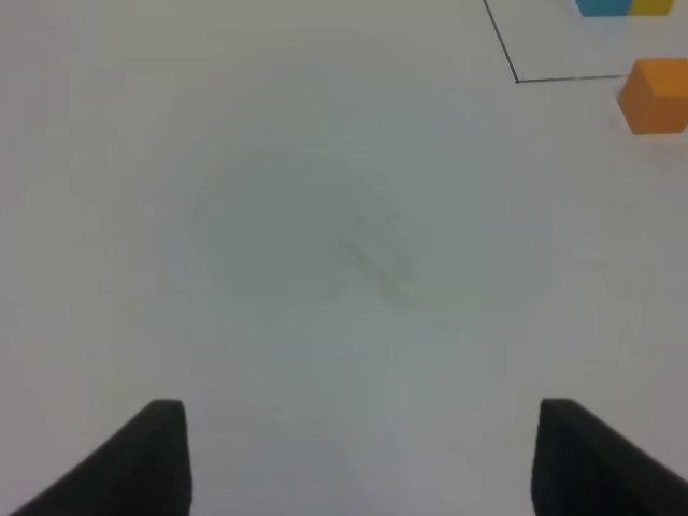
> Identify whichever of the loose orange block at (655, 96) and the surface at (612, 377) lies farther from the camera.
loose orange block at (655, 96)
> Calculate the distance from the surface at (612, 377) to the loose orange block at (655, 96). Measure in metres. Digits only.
0.219
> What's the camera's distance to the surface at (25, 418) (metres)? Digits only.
0.359
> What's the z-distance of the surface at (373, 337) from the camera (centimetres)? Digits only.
39.4
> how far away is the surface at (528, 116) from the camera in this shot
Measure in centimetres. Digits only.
50.7
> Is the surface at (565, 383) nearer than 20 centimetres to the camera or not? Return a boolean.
False
